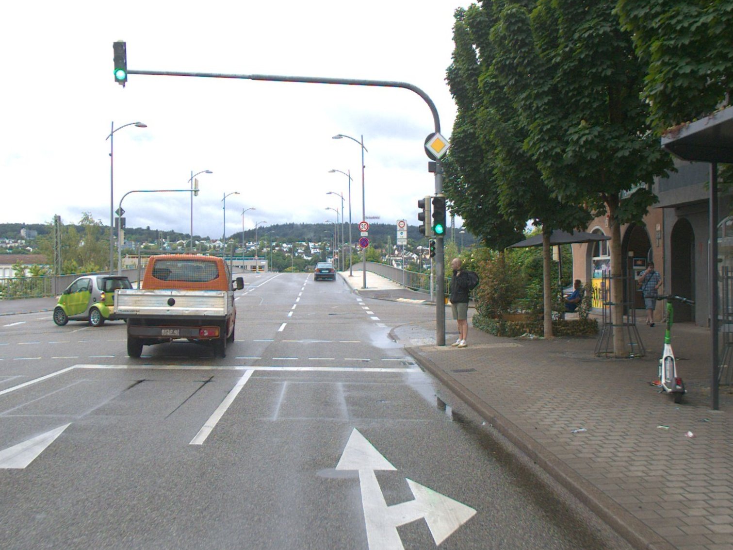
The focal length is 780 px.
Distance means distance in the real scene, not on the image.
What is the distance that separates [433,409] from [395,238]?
122ft

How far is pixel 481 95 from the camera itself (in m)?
19.0

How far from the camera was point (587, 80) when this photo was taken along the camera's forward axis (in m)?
13.2

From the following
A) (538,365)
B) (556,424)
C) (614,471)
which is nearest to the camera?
(614,471)

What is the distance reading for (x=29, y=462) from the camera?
20.8ft

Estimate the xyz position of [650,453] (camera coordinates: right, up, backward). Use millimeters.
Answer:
(2337, -1403, -6540)

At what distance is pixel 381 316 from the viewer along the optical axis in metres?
29.1

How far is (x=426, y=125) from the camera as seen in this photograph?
17420 mm

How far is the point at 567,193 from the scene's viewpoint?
1379 cm

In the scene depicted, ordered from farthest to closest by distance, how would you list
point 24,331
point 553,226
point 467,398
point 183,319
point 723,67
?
point 24,331, point 553,226, point 183,319, point 467,398, point 723,67

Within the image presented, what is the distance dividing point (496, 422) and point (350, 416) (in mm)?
1629

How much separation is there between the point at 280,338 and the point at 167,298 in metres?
6.29

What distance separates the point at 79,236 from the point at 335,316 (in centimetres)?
5072

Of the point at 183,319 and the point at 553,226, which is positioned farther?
the point at 553,226

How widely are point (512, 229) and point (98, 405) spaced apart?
15.6m

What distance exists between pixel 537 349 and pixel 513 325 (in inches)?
139

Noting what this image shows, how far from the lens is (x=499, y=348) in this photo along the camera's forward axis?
15843 millimetres

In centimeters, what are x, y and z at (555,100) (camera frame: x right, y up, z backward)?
(340, 299, -1419)

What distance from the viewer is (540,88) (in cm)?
1365

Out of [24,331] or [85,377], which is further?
[24,331]

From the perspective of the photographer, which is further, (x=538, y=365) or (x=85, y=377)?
(x=538, y=365)

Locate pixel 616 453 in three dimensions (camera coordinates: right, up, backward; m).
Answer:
(2.09, -1.42, -6.62)

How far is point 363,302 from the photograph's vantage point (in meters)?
37.5
